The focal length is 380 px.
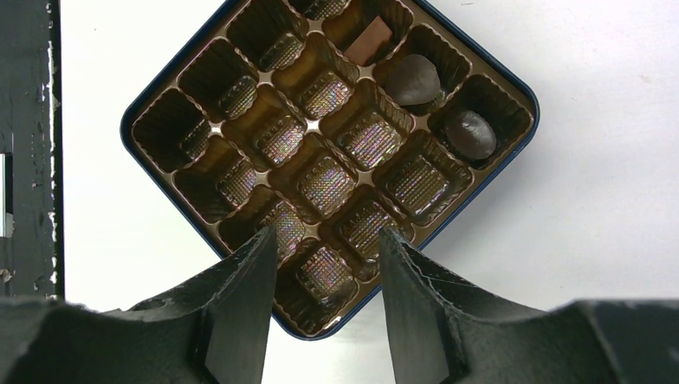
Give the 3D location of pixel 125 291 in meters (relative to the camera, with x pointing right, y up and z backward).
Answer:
(-0.163, -0.075, -0.279)

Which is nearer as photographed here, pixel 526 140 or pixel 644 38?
pixel 526 140

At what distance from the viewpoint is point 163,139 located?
249 mm

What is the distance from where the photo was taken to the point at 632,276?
0.230m

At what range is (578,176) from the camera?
23.9 cm

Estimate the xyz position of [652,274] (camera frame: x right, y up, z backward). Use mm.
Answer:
(189, -50, -229)

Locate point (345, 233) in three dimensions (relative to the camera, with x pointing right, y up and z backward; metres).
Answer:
(0.004, -0.028, -0.248)

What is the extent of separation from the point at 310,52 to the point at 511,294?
19.9 centimetres

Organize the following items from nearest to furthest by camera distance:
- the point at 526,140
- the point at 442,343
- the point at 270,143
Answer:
the point at 442,343, the point at 526,140, the point at 270,143

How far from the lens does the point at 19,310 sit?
0.033 m

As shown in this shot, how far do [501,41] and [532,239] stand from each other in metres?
0.133

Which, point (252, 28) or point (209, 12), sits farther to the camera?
point (209, 12)

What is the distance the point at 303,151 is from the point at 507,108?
119 millimetres

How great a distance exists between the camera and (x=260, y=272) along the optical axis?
0.351 feet

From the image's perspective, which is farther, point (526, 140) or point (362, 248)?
point (362, 248)

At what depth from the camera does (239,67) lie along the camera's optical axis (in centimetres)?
25.5

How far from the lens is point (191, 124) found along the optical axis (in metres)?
0.264

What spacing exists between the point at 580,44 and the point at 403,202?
15.5 centimetres

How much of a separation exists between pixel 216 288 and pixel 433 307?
0.047 m

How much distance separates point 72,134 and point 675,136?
1.408 ft

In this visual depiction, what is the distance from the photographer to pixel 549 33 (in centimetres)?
24.9

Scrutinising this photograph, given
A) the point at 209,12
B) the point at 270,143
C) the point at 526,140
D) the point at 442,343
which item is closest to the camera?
the point at 442,343

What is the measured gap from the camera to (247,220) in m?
0.239
